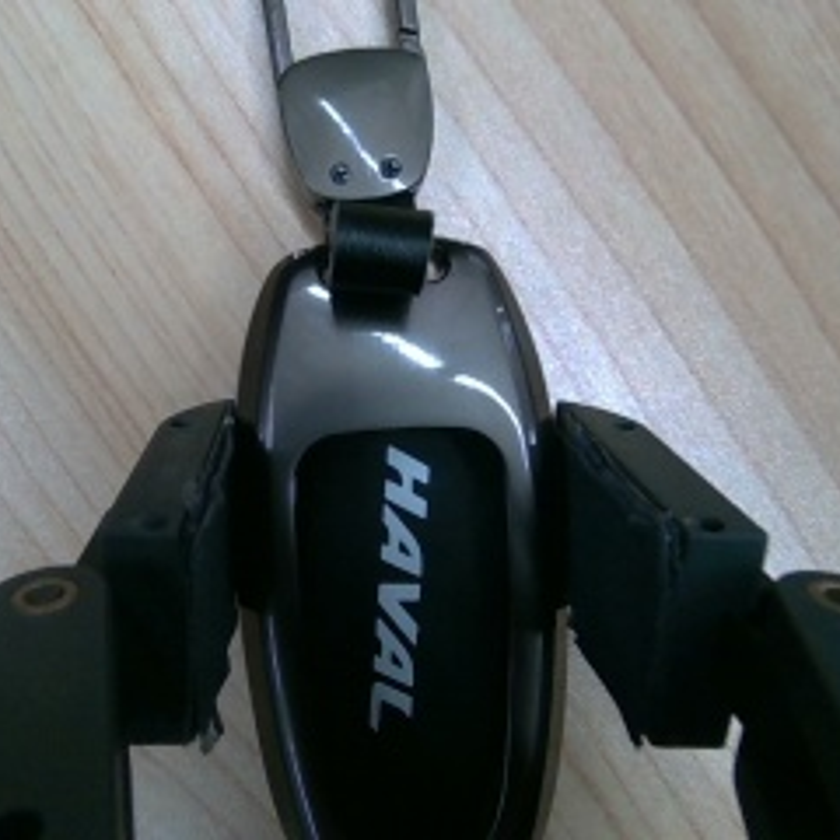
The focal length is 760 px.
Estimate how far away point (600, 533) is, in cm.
7.7
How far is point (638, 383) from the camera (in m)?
0.11
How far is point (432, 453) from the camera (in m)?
0.08
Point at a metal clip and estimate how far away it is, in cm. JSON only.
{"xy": [351, 92], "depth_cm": 8.8}
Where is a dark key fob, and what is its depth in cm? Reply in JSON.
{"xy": [397, 575], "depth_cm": 8.3}
